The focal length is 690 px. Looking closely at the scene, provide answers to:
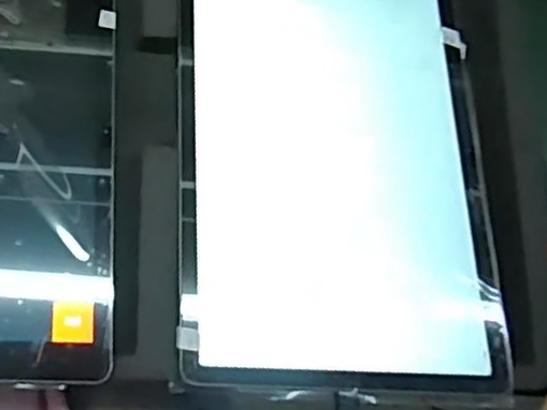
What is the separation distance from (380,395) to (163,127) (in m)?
0.17

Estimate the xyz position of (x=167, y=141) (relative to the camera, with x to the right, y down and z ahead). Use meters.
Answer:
(-0.059, -0.035, 0.376)

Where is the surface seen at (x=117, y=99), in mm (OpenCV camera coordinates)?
(-86, -58, 370)

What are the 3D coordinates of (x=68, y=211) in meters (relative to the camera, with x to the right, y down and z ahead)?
(-0.107, 0.004, 0.350)

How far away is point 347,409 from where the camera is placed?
37.9 centimetres

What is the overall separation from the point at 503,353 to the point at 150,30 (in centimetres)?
24.7

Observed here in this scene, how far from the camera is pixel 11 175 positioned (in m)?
0.34

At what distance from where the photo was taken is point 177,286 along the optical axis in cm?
36.4

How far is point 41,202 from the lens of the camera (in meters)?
0.35

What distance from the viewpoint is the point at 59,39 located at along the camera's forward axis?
368 mm

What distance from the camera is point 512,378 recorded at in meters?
0.41

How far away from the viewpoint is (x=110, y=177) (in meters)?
0.36

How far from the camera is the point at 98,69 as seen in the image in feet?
1.21

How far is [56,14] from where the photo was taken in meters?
0.37
